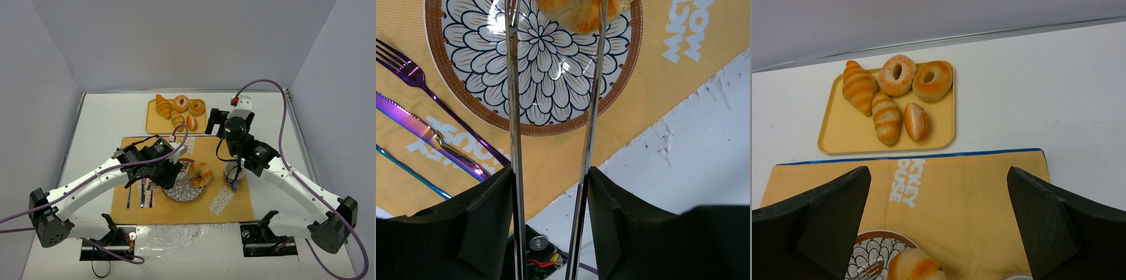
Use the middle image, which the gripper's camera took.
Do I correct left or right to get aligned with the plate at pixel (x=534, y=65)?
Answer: My answer: left.
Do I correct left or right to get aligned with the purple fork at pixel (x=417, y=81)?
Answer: My answer: left.
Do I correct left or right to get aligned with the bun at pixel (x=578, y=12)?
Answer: My answer: right.
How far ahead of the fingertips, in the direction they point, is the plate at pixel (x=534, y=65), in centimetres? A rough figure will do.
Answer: About 15 cm, forward only.
